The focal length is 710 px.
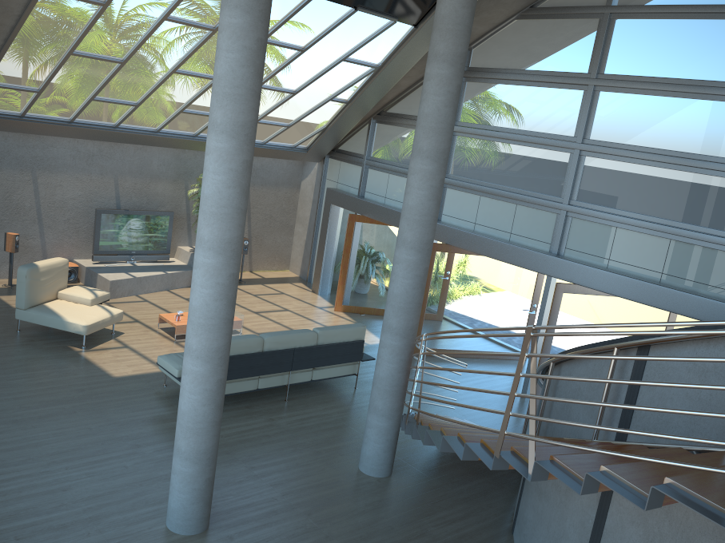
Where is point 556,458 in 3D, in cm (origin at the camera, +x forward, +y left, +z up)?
(379, -104, -100)

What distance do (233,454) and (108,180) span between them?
7.78m

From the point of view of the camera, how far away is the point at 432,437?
5.04 metres

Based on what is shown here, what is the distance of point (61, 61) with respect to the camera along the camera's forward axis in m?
9.72

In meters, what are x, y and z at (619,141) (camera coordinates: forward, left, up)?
(9.76, -3.51, 1.78)

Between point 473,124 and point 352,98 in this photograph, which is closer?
point 473,124

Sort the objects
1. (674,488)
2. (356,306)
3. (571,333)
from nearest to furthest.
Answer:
(674,488)
(571,333)
(356,306)

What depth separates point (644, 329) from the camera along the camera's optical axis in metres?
10.7

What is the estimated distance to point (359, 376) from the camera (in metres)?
10.7

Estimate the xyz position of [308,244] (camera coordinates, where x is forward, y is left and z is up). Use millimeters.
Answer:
(16285, 1250, 614)

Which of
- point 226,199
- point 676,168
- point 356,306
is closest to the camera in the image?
point 226,199

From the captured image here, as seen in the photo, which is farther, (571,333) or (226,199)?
(226,199)

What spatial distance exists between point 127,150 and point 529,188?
7.70 meters

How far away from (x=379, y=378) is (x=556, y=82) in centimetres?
551

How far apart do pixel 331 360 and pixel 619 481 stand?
6536mm

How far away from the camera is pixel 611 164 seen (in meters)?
9.84

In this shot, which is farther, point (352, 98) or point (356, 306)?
point (356, 306)

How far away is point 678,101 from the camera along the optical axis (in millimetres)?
9176

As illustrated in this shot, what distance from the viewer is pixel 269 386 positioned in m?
9.19

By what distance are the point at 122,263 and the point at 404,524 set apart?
8.95m

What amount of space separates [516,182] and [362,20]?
3366 millimetres

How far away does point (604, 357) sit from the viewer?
3.36 metres

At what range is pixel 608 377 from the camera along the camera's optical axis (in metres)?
5.04
